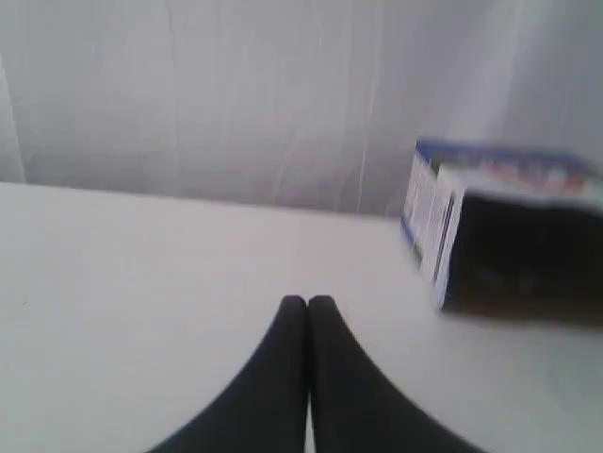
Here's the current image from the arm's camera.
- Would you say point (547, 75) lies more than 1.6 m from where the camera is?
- Nope.
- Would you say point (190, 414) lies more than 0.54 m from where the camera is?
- Nope.
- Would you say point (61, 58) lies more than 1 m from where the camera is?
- Nope.
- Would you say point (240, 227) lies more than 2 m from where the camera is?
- Nope.
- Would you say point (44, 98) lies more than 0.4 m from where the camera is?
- Yep.
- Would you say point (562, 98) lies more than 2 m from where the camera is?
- Nope.
